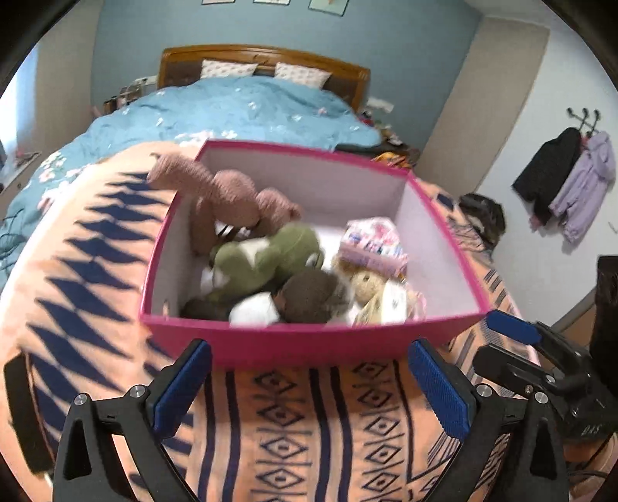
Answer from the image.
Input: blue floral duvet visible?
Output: Yes
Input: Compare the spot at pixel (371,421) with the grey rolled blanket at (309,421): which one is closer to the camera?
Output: I'd need a view that shows the grey rolled blanket, and this one doesn't.
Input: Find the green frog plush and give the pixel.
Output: (270,254)
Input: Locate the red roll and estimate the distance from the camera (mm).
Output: The camera can't see the red roll from here.
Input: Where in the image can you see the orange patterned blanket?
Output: (309,425)
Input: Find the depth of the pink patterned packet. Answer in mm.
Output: 270 millimeters
